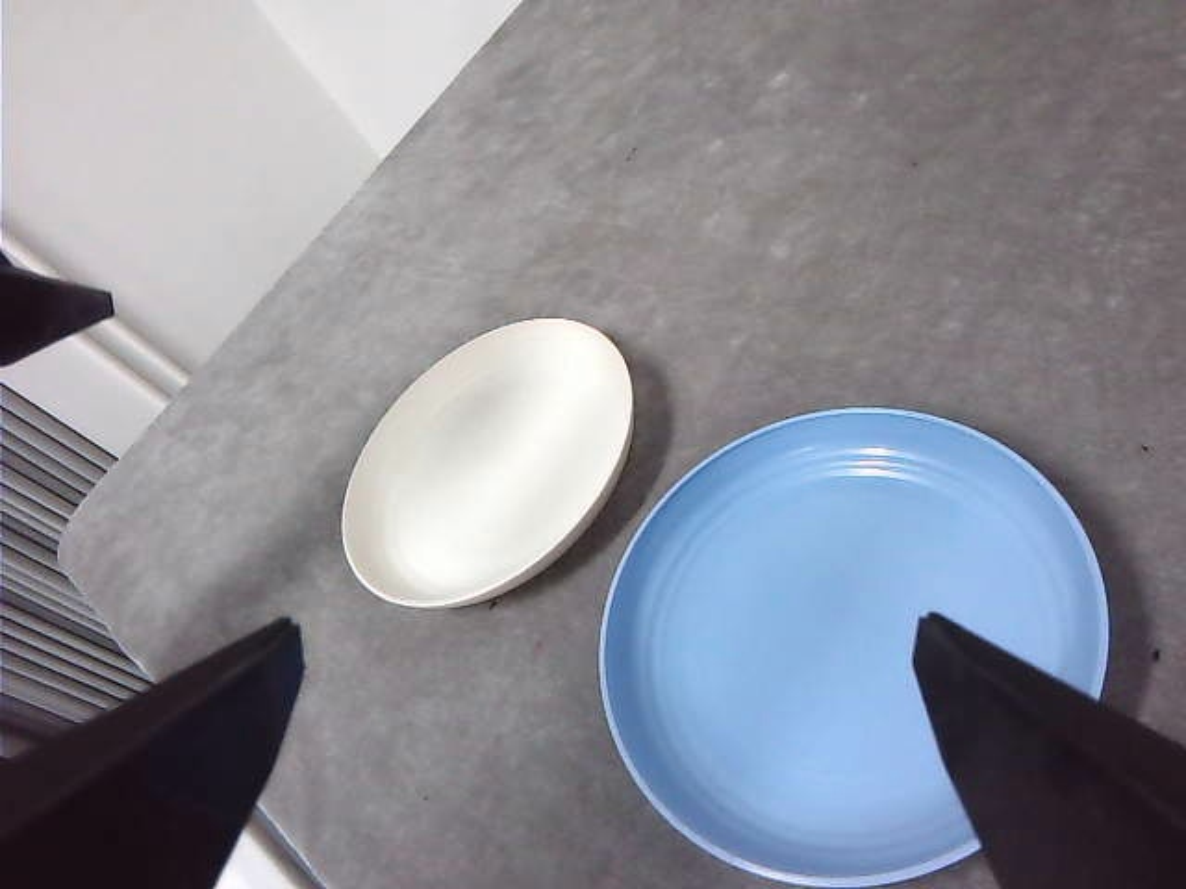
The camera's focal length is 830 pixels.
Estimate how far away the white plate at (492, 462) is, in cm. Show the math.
True size ≈ 19.5 cm
Edges: (368, 588), (613, 343)
Apparent size = √((613 - 368)² + (588 - 343)²) = 346 px
Depth = focal length · true size / apparent size = 830 · 19.5 / 346 = 46.8 cm
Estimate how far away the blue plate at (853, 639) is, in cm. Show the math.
True size ≈ 19.6 cm
Edges: (687, 838), (1002, 444)
Apparent size = √((1002 - 687)² + (838 - 444)²) = 504 px
Depth = focal length · true size / apparent size = 830 · 19.6 / 504 = 32.3 cm
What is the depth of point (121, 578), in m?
0.63
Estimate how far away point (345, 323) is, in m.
0.70
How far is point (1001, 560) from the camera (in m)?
0.33
